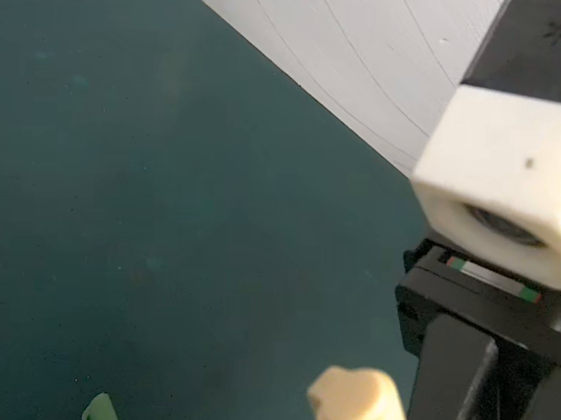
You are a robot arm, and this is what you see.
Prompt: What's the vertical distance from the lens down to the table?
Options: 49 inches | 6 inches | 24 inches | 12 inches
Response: 12 inches

